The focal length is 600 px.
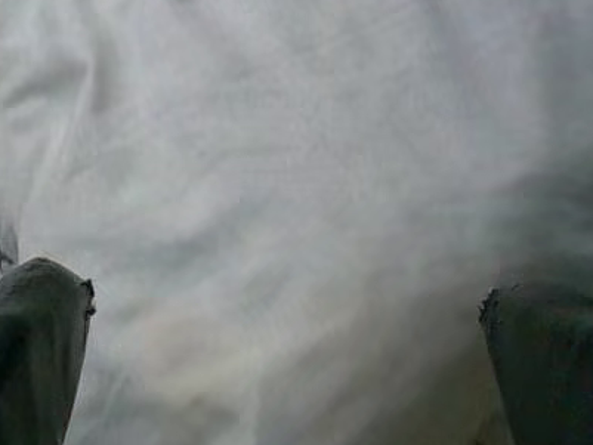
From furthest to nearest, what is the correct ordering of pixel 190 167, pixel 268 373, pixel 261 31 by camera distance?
pixel 261 31
pixel 190 167
pixel 268 373

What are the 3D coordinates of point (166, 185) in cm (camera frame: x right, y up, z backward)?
(-3.7, 1.0, -16.9)

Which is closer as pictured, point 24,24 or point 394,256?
point 394,256

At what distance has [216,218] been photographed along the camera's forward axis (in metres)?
0.163

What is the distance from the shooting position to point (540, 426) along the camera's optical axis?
86 mm

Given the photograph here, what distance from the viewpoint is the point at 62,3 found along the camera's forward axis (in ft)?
0.700

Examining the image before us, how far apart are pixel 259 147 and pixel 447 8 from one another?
0.091 metres

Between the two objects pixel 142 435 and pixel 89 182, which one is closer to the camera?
pixel 142 435

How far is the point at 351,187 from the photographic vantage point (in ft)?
0.560

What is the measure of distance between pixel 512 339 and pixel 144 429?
9.2cm

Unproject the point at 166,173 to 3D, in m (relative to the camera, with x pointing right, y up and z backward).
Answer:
(-0.037, 0.014, -0.171)

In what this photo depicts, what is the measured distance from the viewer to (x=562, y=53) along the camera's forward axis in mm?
224

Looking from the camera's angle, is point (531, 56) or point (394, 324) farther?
point (531, 56)

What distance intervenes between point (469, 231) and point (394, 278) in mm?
30

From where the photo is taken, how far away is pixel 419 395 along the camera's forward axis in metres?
0.154

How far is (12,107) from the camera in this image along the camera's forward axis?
0.681 ft

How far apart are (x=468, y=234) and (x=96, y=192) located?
0.107m

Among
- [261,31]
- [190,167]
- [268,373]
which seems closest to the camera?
[268,373]

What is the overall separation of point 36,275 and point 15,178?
0.421 feet

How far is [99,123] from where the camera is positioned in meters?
0.185

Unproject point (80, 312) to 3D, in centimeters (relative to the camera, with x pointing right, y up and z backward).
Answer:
(-3.5, -1.5, -9.5)

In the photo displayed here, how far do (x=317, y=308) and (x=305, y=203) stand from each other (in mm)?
31

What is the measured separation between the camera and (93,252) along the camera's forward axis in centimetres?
16.5
